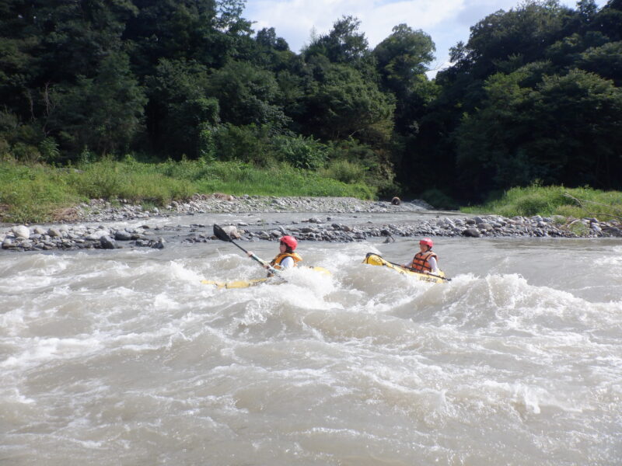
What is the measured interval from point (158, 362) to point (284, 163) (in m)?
21.6

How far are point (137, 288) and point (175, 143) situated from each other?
72.8 ft

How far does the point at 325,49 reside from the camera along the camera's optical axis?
3634cm

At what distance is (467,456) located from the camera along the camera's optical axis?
290 centimetres

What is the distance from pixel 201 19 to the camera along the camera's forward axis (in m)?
30.2

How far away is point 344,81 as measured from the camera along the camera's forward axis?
31328mm

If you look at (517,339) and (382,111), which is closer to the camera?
(517,339)

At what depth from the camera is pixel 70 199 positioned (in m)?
14.0

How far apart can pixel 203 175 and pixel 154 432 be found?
1846 centimetres

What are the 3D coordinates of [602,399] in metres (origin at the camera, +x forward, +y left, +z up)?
(3.55, -2.11, -1.20)

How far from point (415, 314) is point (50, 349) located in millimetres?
3874

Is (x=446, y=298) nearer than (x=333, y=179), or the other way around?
(x=446, y=298)

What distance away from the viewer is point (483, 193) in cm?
2780

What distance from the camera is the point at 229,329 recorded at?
5.06 m

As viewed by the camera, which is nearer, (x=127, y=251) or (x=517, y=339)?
(x=517, y=339)

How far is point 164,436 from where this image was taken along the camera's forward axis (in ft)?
10.1

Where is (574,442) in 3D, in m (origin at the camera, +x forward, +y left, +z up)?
(3.03, -1.62, -1.29)

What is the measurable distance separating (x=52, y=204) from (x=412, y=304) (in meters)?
11.0

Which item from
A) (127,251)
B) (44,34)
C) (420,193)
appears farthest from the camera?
(420,193)

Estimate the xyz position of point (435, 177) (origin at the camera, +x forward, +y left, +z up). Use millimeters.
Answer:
(33406, -8466, 3771)

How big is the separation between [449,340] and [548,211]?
12.4 metres

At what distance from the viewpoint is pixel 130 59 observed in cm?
2972

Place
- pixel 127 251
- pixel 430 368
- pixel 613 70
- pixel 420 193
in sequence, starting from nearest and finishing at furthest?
1. pixel 430 368
2. pixel 127 251
3. pixel 613 70
4. pixel 420 193
